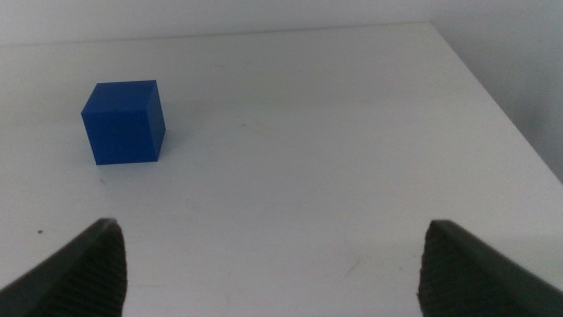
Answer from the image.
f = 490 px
How far apart sideways are the gripper tips and the blue cube, and in what direction?
(A) left by 0.11 m (B) right by 0.11 m
-> (A) left by 0.11 m
Estimate the camera's range to the blue cube.
(A) 0.38 m (B) 1.67 m (C) 1.02 m (D) 0.62 m
-> (A) 0.38 m
